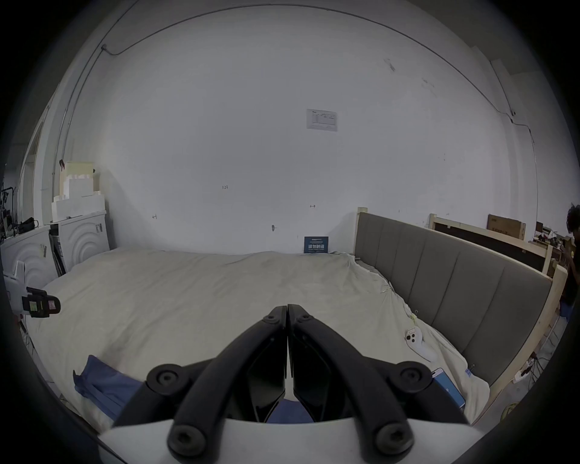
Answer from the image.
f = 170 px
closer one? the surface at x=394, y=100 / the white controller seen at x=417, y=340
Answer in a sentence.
Depth-wise, of the surface at x=394, y=100 and the white controller seen at x=417, y=340, the nearer is the white controller seen at x=417, y=340.

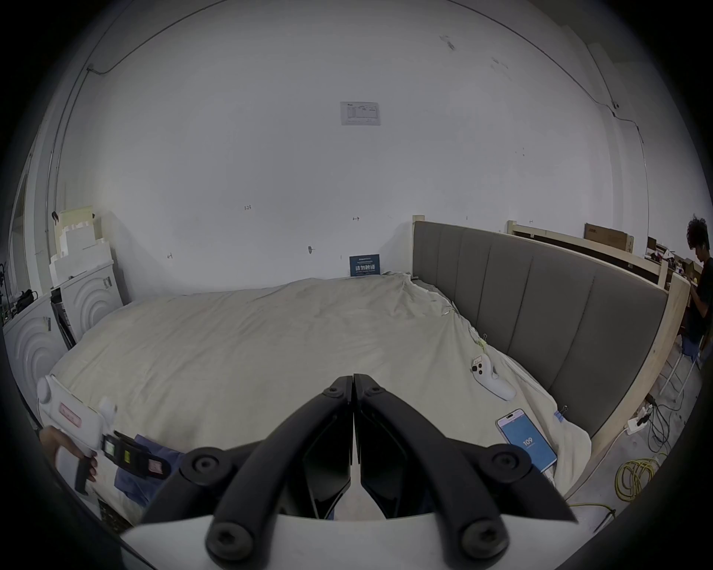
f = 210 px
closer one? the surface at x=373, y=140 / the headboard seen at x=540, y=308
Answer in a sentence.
Depth-wise, of the surface at x=373, y=140 and the headboard seen at x=540, y=308, the nearer is the headboard seen at x=540, y=308.

